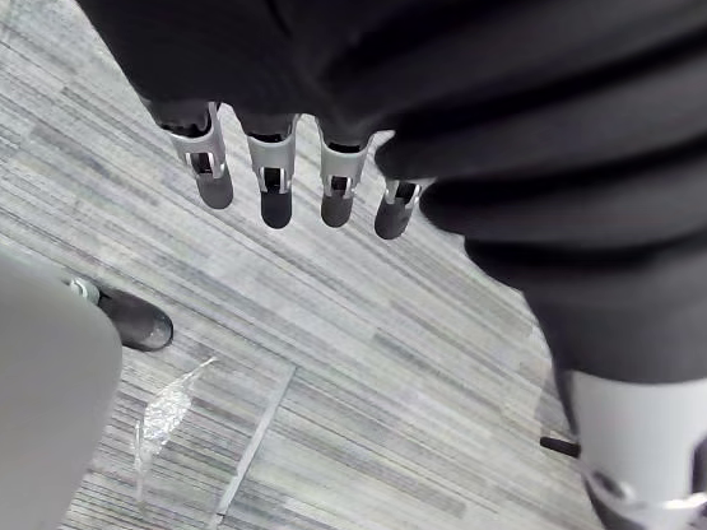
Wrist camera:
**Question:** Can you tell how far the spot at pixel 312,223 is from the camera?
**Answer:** It's about 695 mm away.

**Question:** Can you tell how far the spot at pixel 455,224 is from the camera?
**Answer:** It's about 91 mm away.

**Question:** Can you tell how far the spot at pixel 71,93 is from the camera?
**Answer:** It's about 560 mm away.

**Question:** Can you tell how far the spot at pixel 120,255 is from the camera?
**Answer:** It's about 567 mm away.

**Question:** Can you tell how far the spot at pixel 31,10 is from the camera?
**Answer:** It's about 547 mm away.

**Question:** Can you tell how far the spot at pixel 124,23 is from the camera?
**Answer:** It's about 72 mm away.

